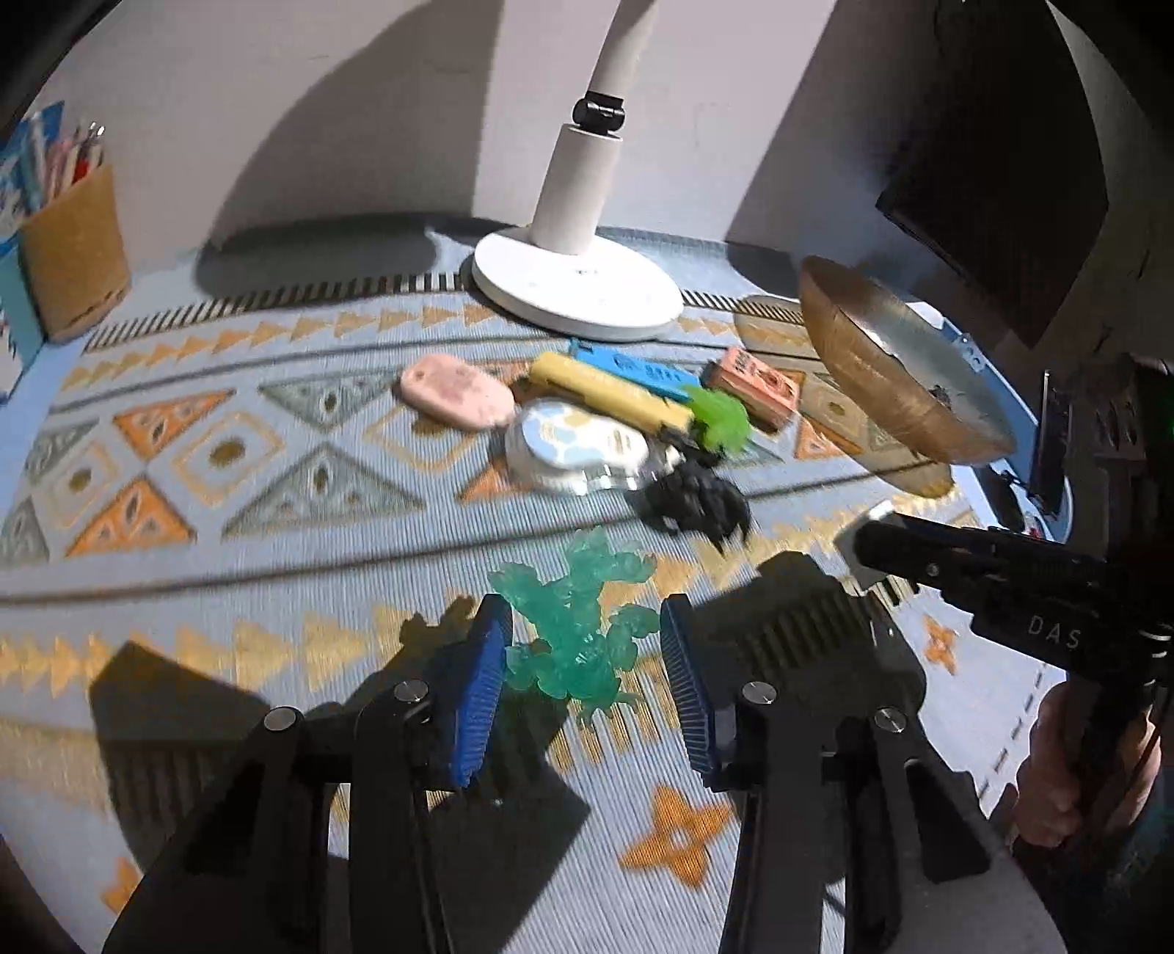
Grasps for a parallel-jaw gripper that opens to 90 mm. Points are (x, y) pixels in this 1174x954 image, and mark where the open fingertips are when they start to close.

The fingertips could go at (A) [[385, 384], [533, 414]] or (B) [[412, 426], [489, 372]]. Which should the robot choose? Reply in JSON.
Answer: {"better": "B", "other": "blocked"}

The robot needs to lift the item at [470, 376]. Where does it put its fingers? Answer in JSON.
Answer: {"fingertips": [[420, 432], [491, 371]]}

